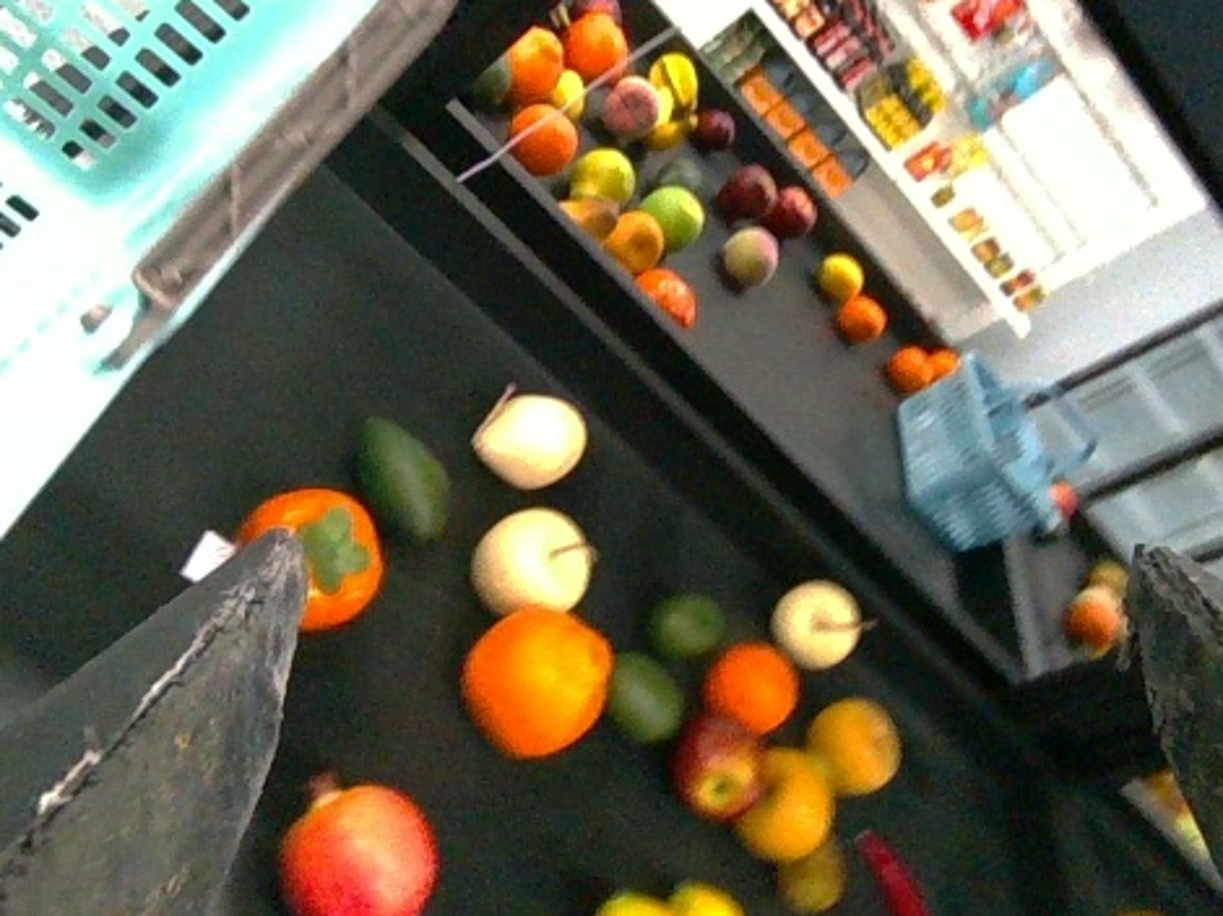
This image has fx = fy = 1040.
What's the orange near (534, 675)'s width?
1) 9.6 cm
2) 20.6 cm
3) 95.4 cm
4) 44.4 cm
1) 9.6 cm
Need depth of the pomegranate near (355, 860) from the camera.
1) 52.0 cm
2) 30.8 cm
1) 52.0 cm
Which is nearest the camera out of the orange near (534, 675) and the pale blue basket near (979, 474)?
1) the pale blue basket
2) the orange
2) the orange
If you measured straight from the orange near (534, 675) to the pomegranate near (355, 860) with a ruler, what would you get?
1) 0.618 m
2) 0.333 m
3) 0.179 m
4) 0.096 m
3) 0.179 m
